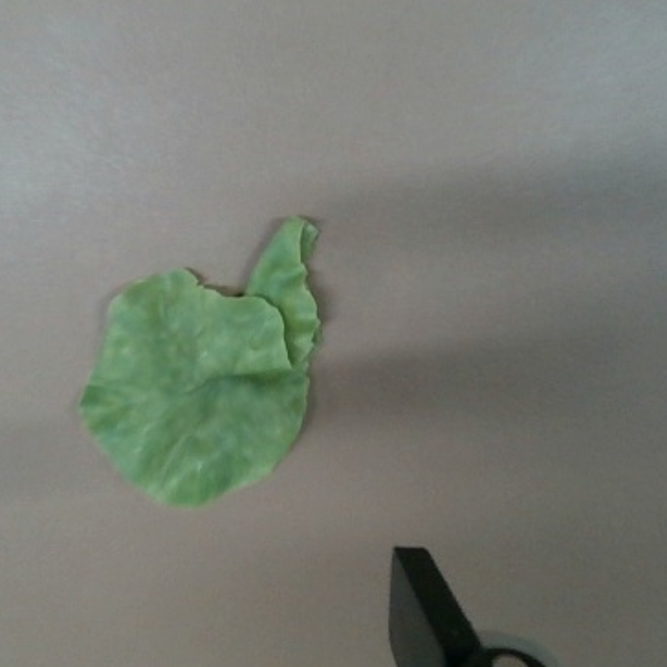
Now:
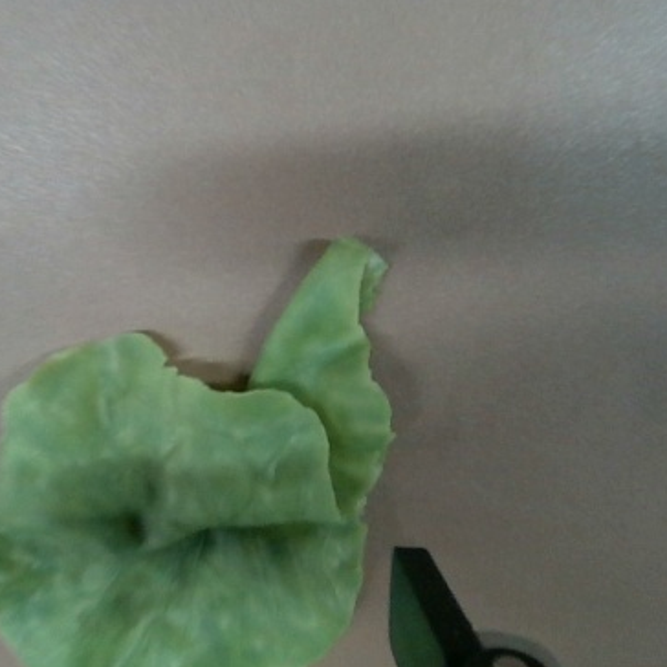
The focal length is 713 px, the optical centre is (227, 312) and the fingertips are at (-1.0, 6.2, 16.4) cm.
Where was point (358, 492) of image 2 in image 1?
[301, 353]
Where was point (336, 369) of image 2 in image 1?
[289, 286]
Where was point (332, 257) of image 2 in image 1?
[287, 226]
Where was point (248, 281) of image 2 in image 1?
[242, 239]
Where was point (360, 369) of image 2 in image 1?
[300, 285]
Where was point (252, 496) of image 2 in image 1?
[244, 356]
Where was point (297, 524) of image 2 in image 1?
[268, 372]
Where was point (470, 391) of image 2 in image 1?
[366, 301]
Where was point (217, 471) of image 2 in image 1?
[224, 343]
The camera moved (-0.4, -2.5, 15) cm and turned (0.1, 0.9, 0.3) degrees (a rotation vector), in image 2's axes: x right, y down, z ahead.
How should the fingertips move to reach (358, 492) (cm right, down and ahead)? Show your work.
In image 1: (301, 353)
Lens distortion: small
With the camera's turn undone = (301, 353) rotated by (-0.1, -0.9, -0.3) degrees = (290, 354)
Parallax in y = 354 - 492 = -138 px
Pixels from centre = 354 - 312 = 42 px
Depth = (focal length · move down - pixels from centre · move ahead) / parallax = (713 · (-2.5) - 42 · 15) / (-138) = (-1782.5 - 630) / (-138) = -2412.5 / (-138) = 17.5 cm
Right of the camera = (x - centre x) · depth / focal length = (358 - 227) · 17.5 / 713 = 3.2 cm
Down from the camera = (y - centre y) · depth / focal length = (492 - 312) · 17.5 / 713 = 4.4 cm
Offset = (right, down, depth) - fingertips = (3.2, 4.4, 17.5) - (-1.0, 6.2, 16.4) = (4.2, -1.8, 1.1) cm
Would the fingertips close on that exact spot? maybe
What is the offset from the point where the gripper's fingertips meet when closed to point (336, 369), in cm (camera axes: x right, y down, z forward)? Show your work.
In image 1: (289, 286)
Lens distortion: small
With the camera's turn undone = (289, 286) rotated by (-0.1, -0.9, -0.3) degrees = (278, 287)
Parallax in y = 287 - 369 = -82 px
Pixels from centre = 287 - 312 = -25 px
Depth = (focal length · move down - pixels from centre · move ahead) / parallax = (713 · (-2.5) - (-25) · 15) / (-82) = (-1782.5 - (-375)) / (-82) = -1407.5 / (-82) = 17.2 cm
Right of the camera = (x - centre x) · depth / focal length = (336 - 227) · 17.2 / 713 = 2.6 cm
Down from the camera = (y - centre y) · depth / focal length = (369 - 312) · 17.2 / 713 = 1.4 cm
Offset = (right, down, depth) - fingertips = (2.6, 1.4, 17.2) - (-1.0, 6.2, 16.4) = (3.6, -4.8, 0.8) cm
Would the fingertips close on that exact spot? no
